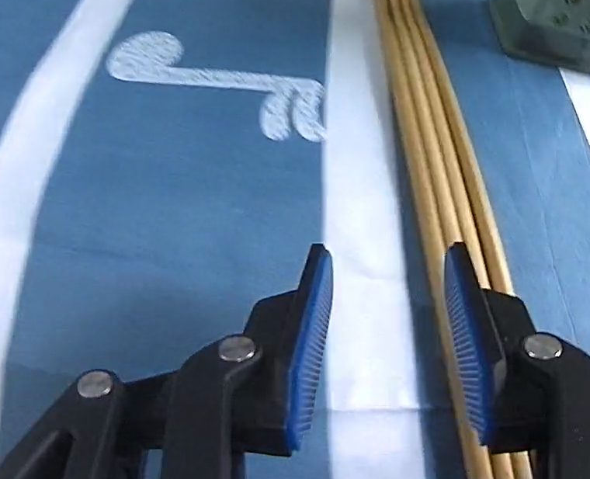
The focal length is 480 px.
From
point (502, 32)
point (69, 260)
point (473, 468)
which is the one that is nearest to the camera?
point (473, 468)

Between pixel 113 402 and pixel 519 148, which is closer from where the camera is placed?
pixel 113 402

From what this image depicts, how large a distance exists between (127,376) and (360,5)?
0.676ft

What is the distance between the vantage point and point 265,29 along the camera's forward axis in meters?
0.21

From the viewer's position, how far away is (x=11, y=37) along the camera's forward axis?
191mm

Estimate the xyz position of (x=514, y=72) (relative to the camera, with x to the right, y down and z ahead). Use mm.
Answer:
(113, -85, 217)

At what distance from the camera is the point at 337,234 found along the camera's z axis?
166 millimetres

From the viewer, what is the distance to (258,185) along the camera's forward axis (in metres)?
0.17

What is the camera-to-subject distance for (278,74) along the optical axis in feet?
0.65

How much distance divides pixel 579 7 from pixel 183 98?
0.20 m

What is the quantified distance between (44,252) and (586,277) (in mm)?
203

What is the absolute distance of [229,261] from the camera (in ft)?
0.52

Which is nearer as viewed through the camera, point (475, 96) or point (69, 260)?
point (69, 260)

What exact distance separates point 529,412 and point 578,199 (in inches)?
5.92

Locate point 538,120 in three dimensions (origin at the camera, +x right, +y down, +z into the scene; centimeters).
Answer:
(11.7, -5.5, 20.3)

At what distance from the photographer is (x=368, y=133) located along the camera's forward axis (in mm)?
188

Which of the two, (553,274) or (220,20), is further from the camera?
(220,20)

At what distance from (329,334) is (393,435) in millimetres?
38

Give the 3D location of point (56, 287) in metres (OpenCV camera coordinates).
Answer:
(-0.080, 0.019, 0.146)

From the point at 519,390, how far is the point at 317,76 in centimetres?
16.2

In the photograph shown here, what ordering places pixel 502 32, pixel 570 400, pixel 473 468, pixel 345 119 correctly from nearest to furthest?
pixel 570 400, pixel 473 468, pixel 345 119, pixel 502 32

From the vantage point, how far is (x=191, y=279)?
0.15 metres

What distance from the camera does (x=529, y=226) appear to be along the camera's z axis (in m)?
0.17
